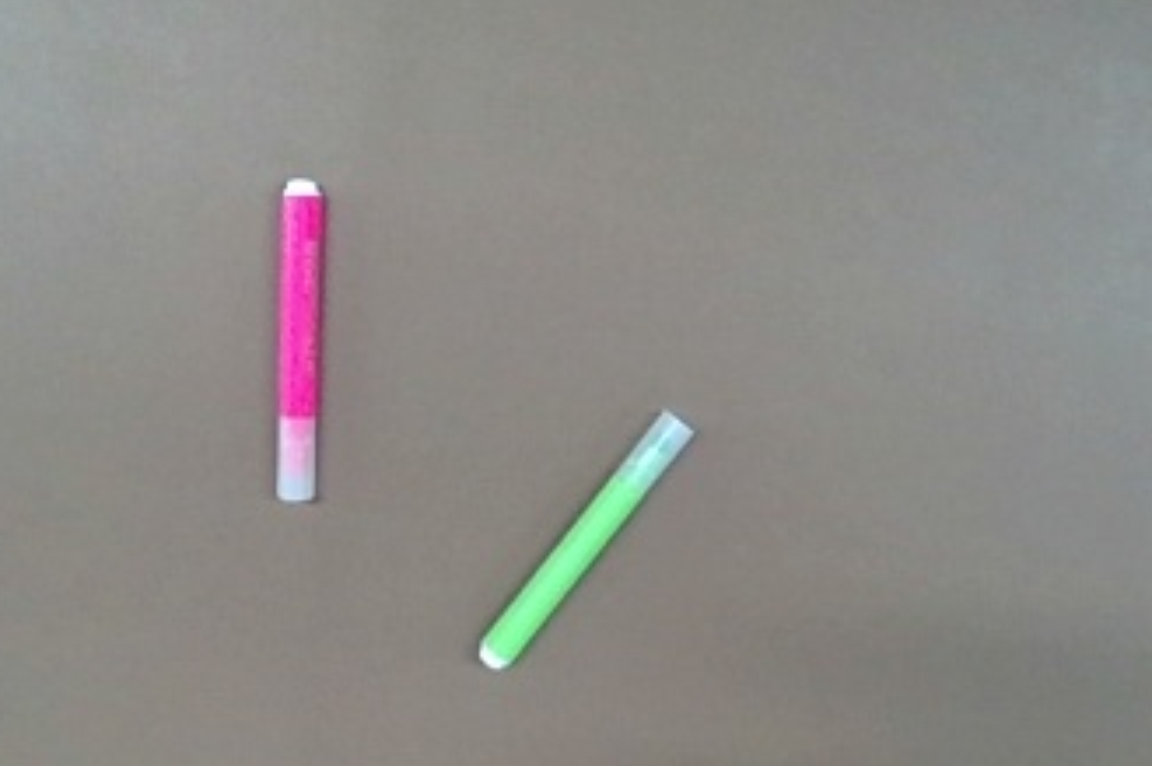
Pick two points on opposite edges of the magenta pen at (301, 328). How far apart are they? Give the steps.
True size: about 13.4 cm
Opposite edges: (301, 180), (301, 501)
Apparent size = 501 - 180 = 321 px
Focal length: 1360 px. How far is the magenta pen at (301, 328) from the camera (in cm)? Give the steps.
Distance = focal length * true size / apparent size = 1360 * 13.4 / 321 = 56.8 cm
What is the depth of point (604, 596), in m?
0.585
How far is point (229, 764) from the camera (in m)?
0.606
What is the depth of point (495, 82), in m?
0.549
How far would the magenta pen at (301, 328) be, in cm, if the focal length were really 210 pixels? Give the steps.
Distance = focal length * true size / apparent size = 210 * 13.4 / 321 = 8.8 cm
